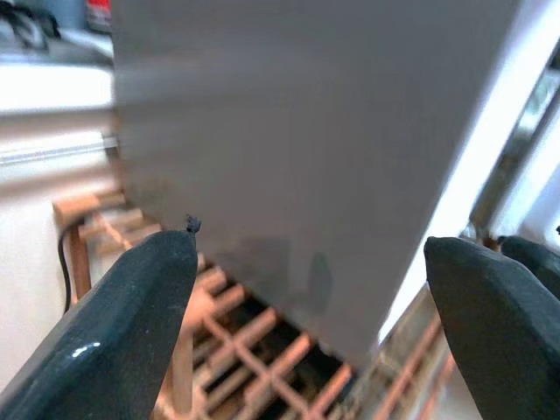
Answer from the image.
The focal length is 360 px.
* **the surface at column 129, row 311 range from camera:** 0.06 metres
* **the surface at column 113, row 28 z distance from camera:** 0.43 metres
* **depth to the surface at column 540, row 376:** 0.06 metres
* **camera-to-surface at column 344, row 364 distance:** 0.36 metres
* **camera depth of the surface at column 223, row 348:** 0.35 metres
* **the surface at column 431, row 49 vs the surface at column 109, row 59 nearer:** The surface at column 431, row 49
* **Euclidean the surface at column 431, row 49–the surface at column 109, row 59:** 0.44 metres
